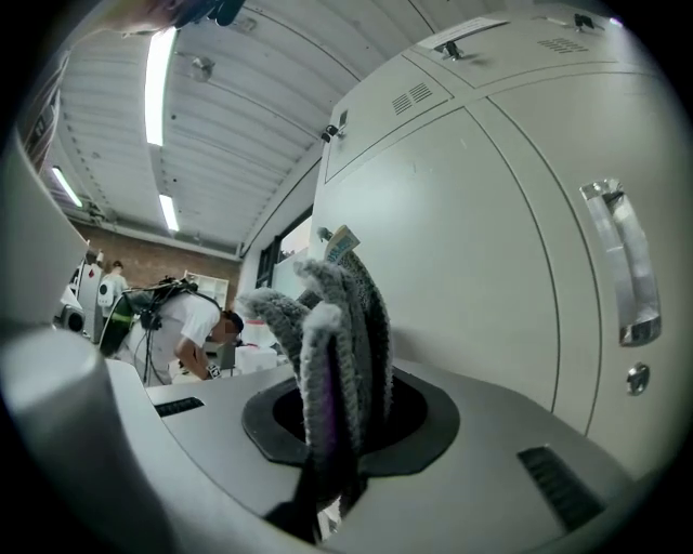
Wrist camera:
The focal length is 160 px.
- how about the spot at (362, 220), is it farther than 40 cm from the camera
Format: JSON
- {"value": false}
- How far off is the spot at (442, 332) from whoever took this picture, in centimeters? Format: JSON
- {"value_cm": 10.6}
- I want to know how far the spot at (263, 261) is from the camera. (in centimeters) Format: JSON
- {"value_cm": 324.4}
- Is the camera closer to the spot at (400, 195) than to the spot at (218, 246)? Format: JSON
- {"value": true}
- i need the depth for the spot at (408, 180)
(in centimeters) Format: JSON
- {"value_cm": 15.4}
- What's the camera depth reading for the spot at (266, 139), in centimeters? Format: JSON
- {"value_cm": 133.8}
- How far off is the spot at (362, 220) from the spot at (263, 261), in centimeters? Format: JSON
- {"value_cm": 358.9}
